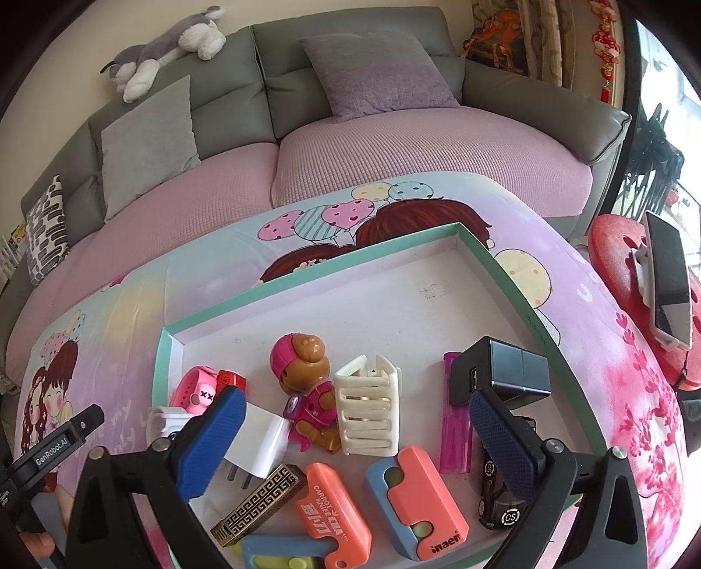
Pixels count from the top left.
I want to know how far the spot at pixel column 267, row 262 is from the camera. A rough figure will do.
The spot at pixel column 267, row 262 sits about 277mm away.
The spot at pixel column 444, row 276 — depth? A rough figure will do.
The depth is 222mm.
Tell me: the spot at pixel column 462, row 293 or the spot at pixel column 160, row 412, which is nearer the camera?
Should be the spot at pixel column 160, row 412.
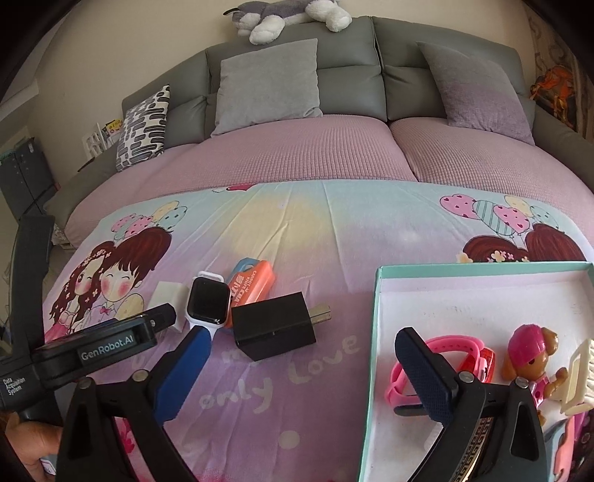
I want to know how far the spot at pixel column 476, row 202 is from the camera. A rough figure will do.
The spot at pixel column 476, row 202 sits about 235mm away.
The spot at pixel column 288, row 112 — depth? A rough figure will do.
The depth is 631mm.
Tell me: the spot at pixel column 491, row 293 or the spot at pixel column 426, row 425, which is nearer the camera?
Should be the spot at pixel column 426, row 425.
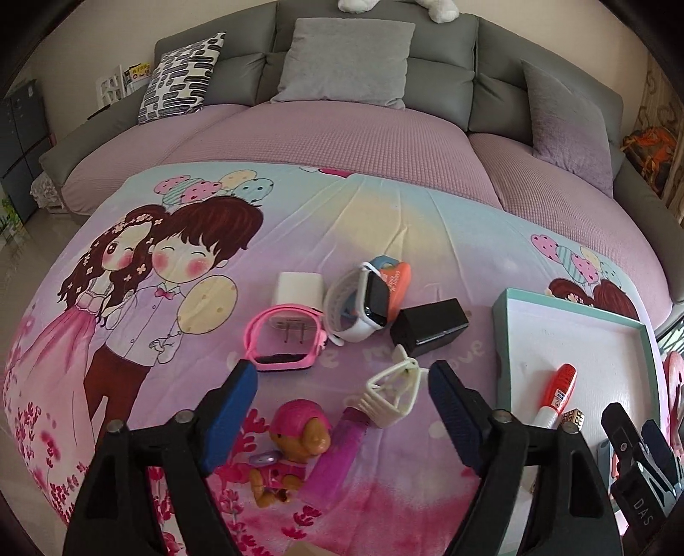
I want to know how far the spot at pixel column 384, row 451 is from the camera. A rough figure will do.
The spot at pixel column 384, row 451 sits about 161mm away.
The spot at pixel column 375, row 435 — depth? A rough figure will do.
The depth is 169mm.
Tell me: the spot at pixel column 338, row 269 or the spot at pixel column 360, row 507, which is nearer the camera?
Should be the spot at pixel column 360, row 507.
